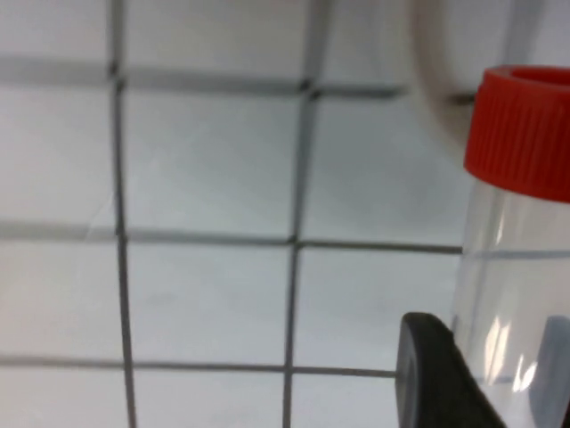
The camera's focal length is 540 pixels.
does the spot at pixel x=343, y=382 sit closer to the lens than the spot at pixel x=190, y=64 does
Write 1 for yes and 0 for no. 0
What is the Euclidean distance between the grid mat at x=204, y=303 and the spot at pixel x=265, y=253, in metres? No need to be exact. 0.02
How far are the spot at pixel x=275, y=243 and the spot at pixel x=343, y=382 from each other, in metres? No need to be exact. 0.05
